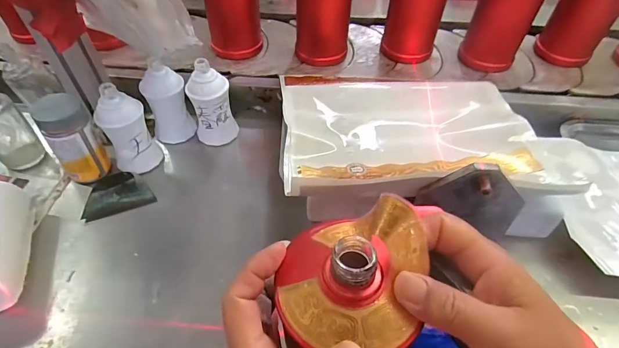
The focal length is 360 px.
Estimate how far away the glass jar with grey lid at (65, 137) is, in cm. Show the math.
Edges: (47, 94), (99, 178)
True size ≈ 12.1 cm
Size in the image = √((99 - 47)² + (178 - 94)²) = 99 px
Distance from the camera = focal length · true size / size in the image = 360 · 12.1 / 99 = 44.0 cm
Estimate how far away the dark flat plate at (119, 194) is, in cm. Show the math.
Edges: (80, 218), (155, 196)
True size ≈ 9.9 cm
Size in the image = √((155 - 80)² + (218 - 196)²) = 78 px
Distance from the camera = focal length · true size / size in the image = 360 · 9.9 / 78 = 45.7 cm
